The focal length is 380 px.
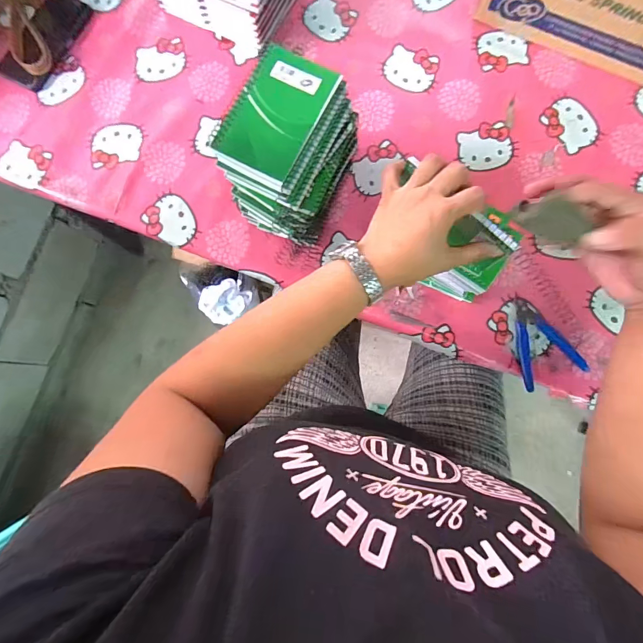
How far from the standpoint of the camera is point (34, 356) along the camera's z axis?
42.22 inches

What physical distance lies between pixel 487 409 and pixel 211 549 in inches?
17.18

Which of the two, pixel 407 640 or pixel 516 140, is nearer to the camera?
pixel 407 640

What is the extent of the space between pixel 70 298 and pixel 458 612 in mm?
1266

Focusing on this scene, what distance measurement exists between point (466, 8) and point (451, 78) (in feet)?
0.39

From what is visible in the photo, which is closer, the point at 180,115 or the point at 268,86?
the point at 268,86

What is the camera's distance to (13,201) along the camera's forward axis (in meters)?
0.89

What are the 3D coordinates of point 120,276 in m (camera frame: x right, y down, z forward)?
(-0.665, -0.148, 1.255)

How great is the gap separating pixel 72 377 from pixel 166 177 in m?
0.93

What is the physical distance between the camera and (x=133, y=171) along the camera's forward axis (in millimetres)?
568

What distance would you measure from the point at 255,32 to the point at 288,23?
0.07 m

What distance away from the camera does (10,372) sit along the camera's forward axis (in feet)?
3.31

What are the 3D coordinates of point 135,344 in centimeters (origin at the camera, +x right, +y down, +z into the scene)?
(-65.7, 8.2, 134.2)

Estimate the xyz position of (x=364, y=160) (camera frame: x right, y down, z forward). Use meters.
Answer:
(0.063, -0.237, 0.563)

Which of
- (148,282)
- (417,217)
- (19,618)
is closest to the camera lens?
(19,618)

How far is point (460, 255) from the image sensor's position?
0.36 metres

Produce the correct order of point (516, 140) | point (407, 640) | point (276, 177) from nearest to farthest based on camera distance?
point (407, 640) < point (276, 177) < point (516, 140)

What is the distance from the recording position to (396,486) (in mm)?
255

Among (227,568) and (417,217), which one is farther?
(417,217)

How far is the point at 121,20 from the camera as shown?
1.970ft

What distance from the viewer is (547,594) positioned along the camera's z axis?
0.687ft

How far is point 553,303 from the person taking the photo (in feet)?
1.72

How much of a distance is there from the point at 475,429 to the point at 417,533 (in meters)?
0.32
